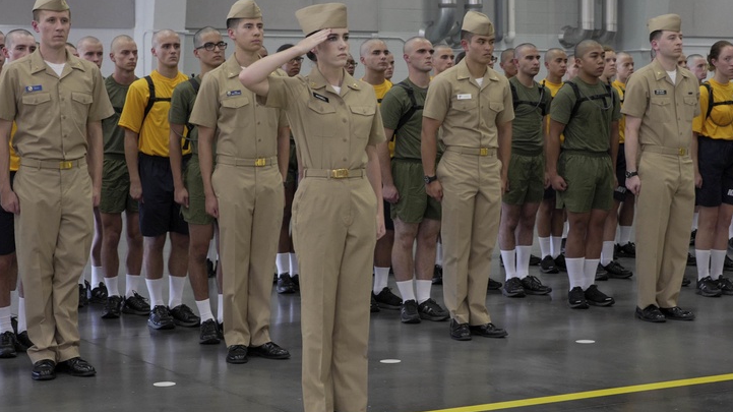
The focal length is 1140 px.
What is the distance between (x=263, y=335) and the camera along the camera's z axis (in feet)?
20.6

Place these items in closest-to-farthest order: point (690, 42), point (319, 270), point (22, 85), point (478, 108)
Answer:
point (319, 270) → point (22, 85) → point (478, 108) → point (690, 42)

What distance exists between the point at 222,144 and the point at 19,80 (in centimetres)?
110

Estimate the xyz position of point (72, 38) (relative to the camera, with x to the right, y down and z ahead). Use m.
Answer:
(-3.32, -1.90, 12.92)

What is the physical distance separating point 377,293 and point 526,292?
3.98 feet

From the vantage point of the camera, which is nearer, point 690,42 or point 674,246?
point 674,246

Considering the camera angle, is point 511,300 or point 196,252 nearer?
point 196,252

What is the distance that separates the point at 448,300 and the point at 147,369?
6.13ft

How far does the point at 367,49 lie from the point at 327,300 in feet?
10.7

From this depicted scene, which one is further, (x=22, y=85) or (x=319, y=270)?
(x=22, y=85)

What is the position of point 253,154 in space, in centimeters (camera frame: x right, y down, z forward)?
(-61, -28, 613)

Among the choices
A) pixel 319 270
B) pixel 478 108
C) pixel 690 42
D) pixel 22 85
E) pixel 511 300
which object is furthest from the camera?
pixel 690 42

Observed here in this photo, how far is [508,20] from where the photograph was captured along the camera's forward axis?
15215 millimetres

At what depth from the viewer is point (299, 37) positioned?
14.3 m

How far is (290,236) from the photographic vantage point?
29.2ft

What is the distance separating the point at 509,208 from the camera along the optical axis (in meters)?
8.55

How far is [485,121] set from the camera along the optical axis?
6.76 meters

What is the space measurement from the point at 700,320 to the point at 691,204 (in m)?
0.74

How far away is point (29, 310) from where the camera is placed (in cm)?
578

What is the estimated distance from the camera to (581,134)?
25.7 ft

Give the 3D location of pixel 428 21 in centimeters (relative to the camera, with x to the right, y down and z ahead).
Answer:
(81, -240, 1491)

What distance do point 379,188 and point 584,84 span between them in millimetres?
3249

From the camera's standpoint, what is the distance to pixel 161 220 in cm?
719
